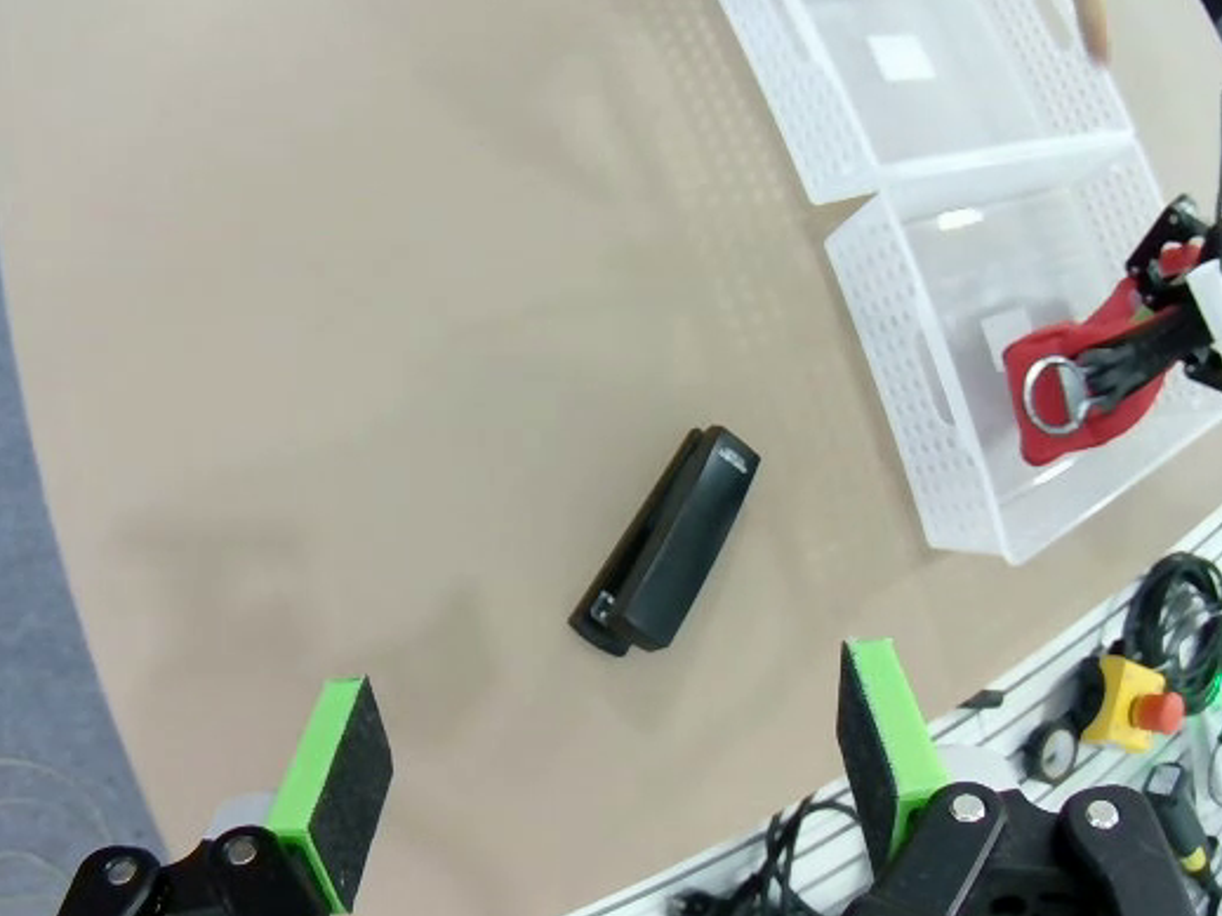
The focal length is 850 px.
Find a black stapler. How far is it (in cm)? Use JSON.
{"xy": [646, 587], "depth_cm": 36.9}
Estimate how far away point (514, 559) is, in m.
0.405
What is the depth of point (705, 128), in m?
0.466
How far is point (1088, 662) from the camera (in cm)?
64.6
